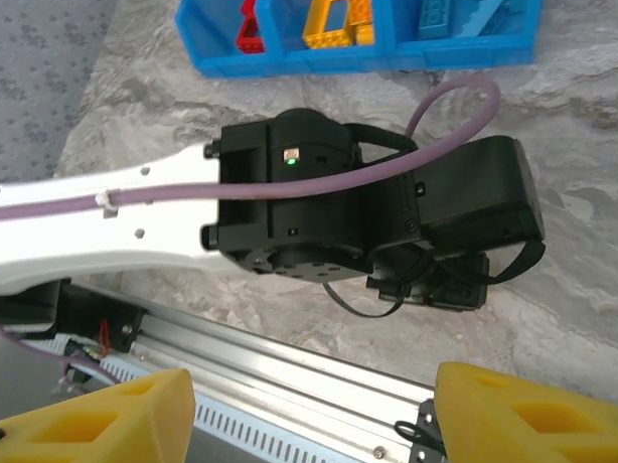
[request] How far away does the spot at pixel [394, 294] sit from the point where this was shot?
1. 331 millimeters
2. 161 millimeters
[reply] 1. 331 millimeters
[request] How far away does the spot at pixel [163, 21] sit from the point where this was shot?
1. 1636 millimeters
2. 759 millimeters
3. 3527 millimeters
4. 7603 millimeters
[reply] 2. 759 millimeters
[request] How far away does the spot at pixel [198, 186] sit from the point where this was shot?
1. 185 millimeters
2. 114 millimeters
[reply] 1. 185 millimeters
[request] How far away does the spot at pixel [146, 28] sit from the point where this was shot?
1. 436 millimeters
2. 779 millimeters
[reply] 2. 779 millimeters
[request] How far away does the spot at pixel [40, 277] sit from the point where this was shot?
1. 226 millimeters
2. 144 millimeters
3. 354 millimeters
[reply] 1. 226 millimeters
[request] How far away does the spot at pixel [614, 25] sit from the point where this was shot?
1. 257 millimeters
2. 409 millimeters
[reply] 2. 409 millimeters
